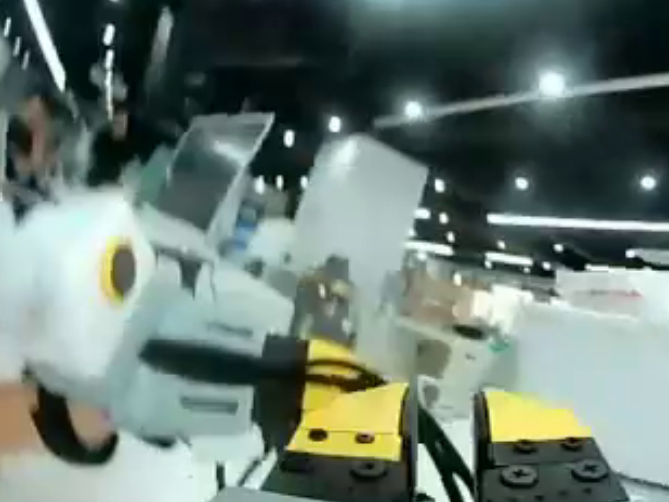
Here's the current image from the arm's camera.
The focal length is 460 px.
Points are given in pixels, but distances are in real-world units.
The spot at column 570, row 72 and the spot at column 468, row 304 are two hundred fifty-seven centimetres apart.
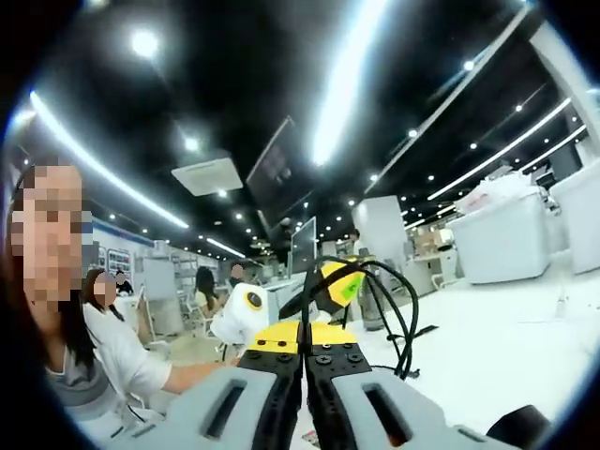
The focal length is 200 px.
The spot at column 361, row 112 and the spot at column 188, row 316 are four hundred sixty-six centimetres apart.
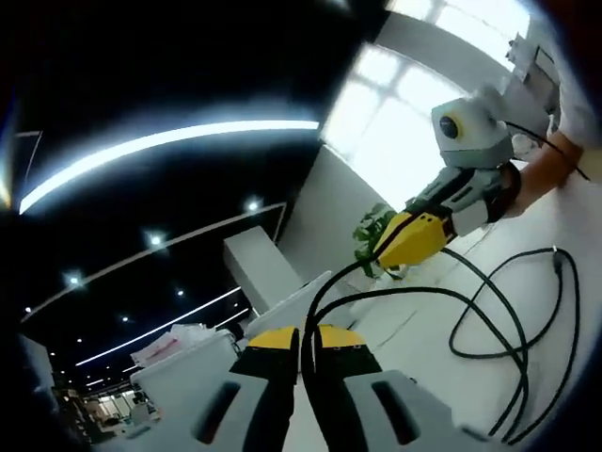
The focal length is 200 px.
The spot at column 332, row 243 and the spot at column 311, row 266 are ninety-five centimetres apart.
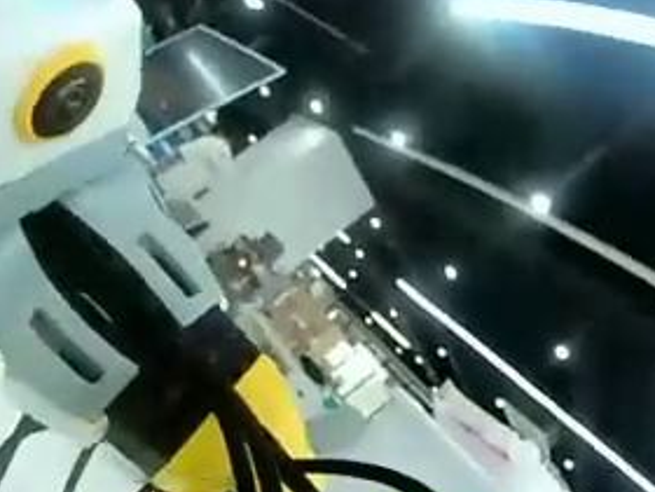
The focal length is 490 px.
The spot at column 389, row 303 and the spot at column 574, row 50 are four hundred five centimetres apart.
